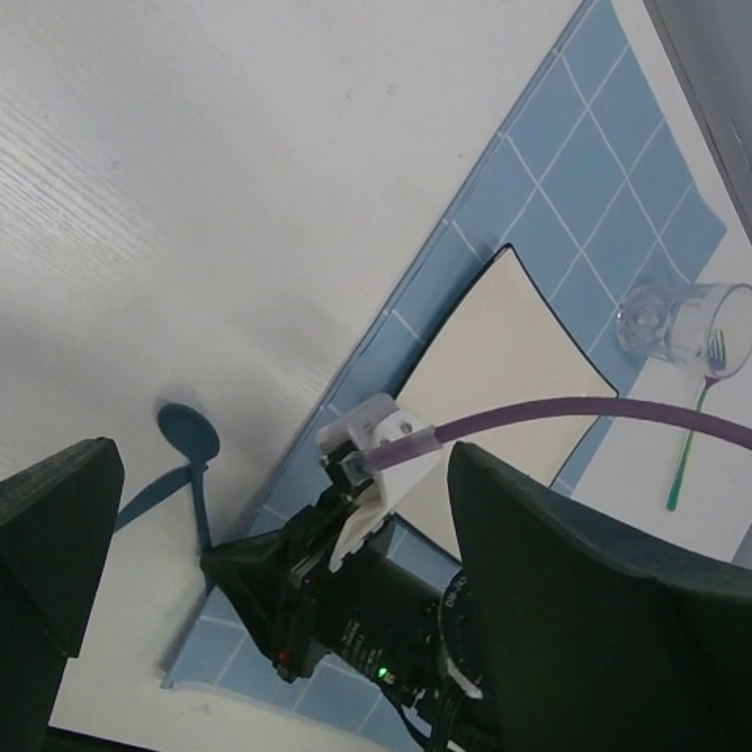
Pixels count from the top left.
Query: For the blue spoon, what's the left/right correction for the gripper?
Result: Left 7 cm.
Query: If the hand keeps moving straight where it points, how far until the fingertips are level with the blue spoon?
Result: 13 cm.
